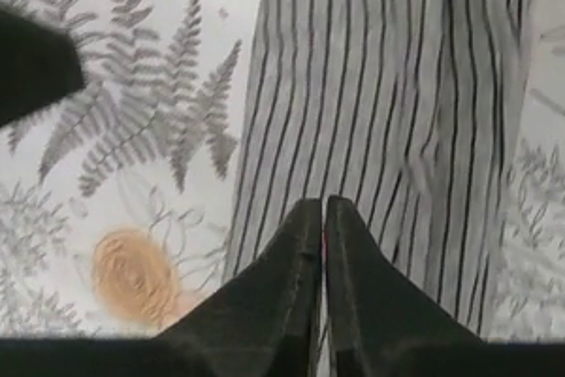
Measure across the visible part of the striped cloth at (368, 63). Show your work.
Actual size ≈ 8.6 cm
Endpoints: (254, 43), (523, 91)
Size in the image = sqrt((523 - 254)^2 + (91 - 43)^2) = 273 px
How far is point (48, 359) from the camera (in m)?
0.03
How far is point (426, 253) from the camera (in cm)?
21.4
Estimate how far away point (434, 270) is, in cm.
21.4
